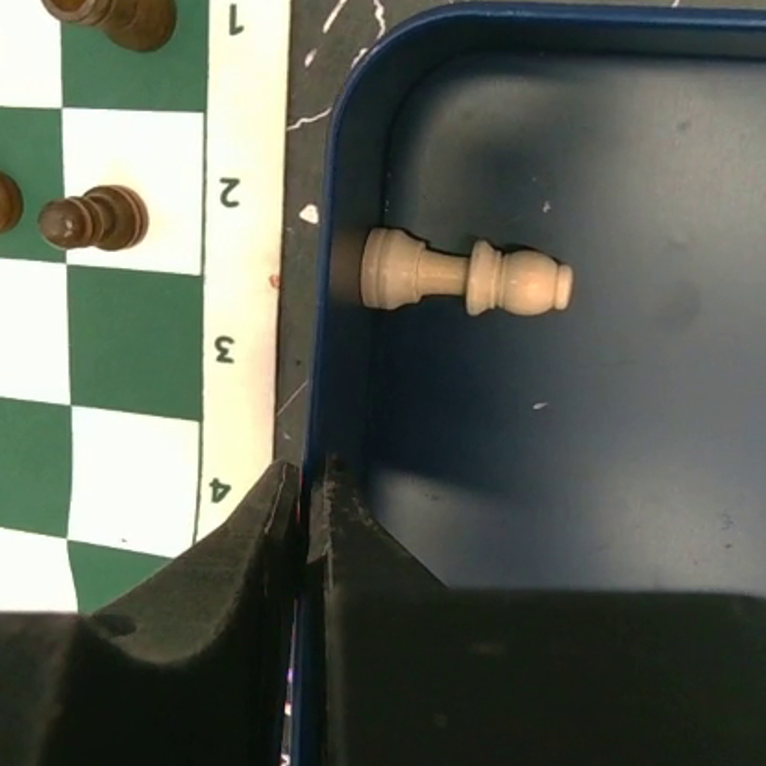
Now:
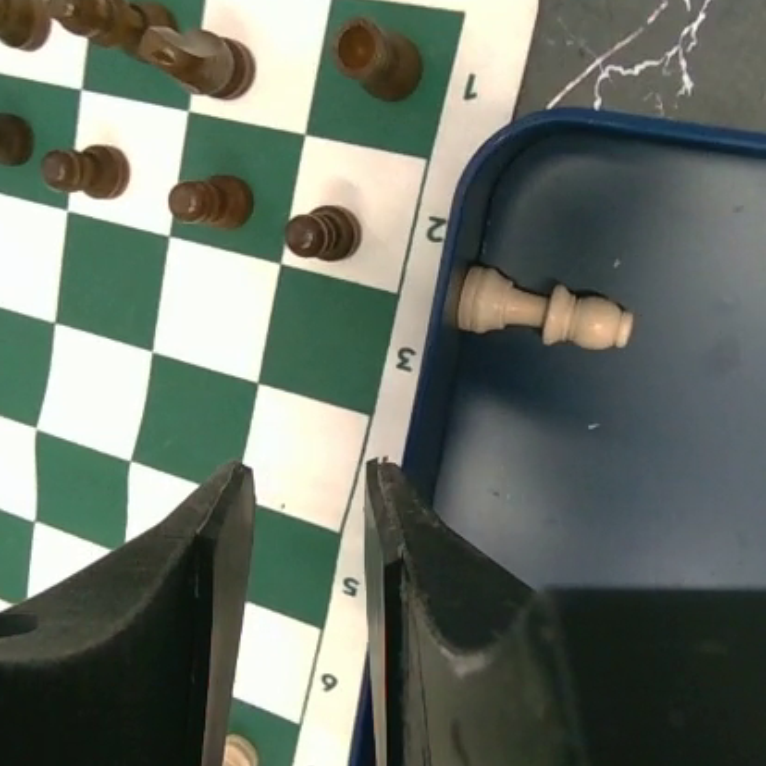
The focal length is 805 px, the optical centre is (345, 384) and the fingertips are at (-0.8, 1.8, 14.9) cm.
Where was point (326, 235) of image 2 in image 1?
[89, 220]
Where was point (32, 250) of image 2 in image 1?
out of view
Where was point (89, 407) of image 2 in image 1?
out of view
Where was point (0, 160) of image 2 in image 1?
out of view
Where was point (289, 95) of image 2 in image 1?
[33, 63]
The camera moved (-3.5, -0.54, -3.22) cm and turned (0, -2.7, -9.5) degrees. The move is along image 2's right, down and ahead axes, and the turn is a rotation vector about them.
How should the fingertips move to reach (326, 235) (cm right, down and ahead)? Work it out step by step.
Same point in image 1: (89, 220)
Lens distortion: small
Without the rotation = (89, 220) rotated by (0, 2.7, 9.5) degrees = (160, 186)
Parallax in x = 160 - 326 = -166 px
Pixels from centre = 160 - 345 = -185 px
Depth = (focal length * move right - pixels from centre * move ahead) / parallax = (805 * (-3.5) - (-185) * (-3.22)) / (-166) = (-2817.5 - 595.7) / (-166) = -3413.2 / (-166) = 20.6 cm
Right of the camera = (x - centre x) * depth / focal length = (326 - 345) * 20.6 / 805 = -0.5 cm
Down from the camera = (y - centre y) * depth / focal length = (235 - 384) * 20.6 / 805 = -3.8 cm
From the fingertips = (right, down, depth) - fingertips = (-0.5, -3.8, 20.6) - (-0.8, 1.8, 14.9) = (0.3, -5.6, 5.7) cm
Between the fingers? no
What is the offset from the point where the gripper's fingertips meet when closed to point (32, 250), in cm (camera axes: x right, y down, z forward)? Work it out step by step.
Same point in image 1: out of view, so can't triangulate
Depth by eye ~ 25.9 cm
Right of the camera = (x - centre x) * depth / focal length = (32 - 345) * 25.9 / 805 = -10.1 cm
Down from the camera = (y - centre y) * depth / focal length = (250 - 384) * 25.9 / 805 = -4.3 cm
From the fingertips = (right, down, depth) - fingertips = (-10.1, -4.3, 25.9) - (-0.8, 1.8, 14.9) = (-9.3, -6.1, 11.0) cm
Between the fingers? no
